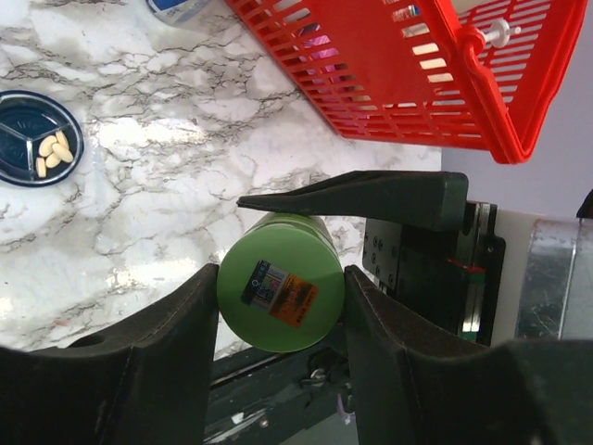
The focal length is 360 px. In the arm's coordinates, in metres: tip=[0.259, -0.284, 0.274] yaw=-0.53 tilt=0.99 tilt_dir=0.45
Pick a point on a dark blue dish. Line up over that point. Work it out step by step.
Dark blue dish: at (35, 150)
Going straight down, the gripper lands at: (283, 272)
Gap right in the image ≈ -0.063 m
Gap up in the image ≈ 0.066 m
Image right, in the arm's axes = (cos(yaw), sin(yaw)) = (cos(-0.53), sin(-0.53)) = (0.863, -0.506)
Image up, in the arm's axes = (-sin(yaw), cos(yaw)) = (0.506, 0.863)
Move = gap right × image right + gap up × image up = -0.063 × (0.863, -0.506) + 0.066 × (0.506, 0.863) = (-0.021, 0.089) m
Goal = tip + move = (0.259, -0.284) + (-0.021, 0.089) = (0.238, -0.195) m
Length of the move = √((-0.021)² + 0.089²) = 0.091 m
Lined up before the move (within 0.02 m)? 0.091 ≥ 0.02, so no
